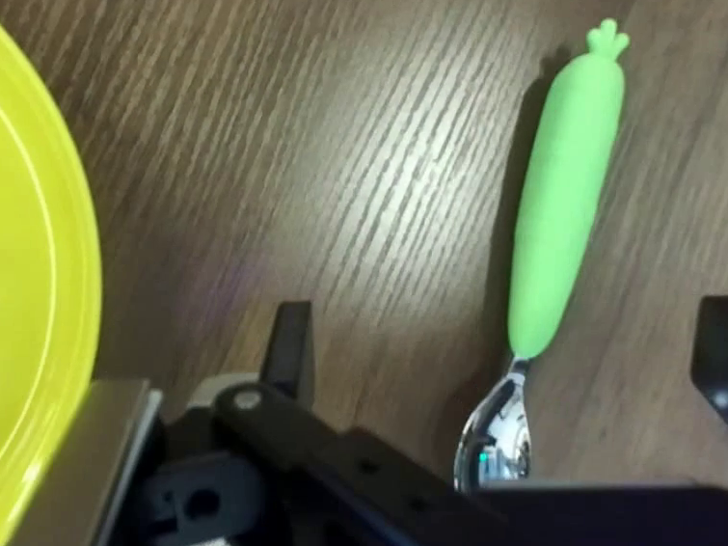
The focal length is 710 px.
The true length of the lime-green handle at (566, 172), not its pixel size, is 10.6 cm.
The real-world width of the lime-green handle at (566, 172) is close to 2.3 cm.
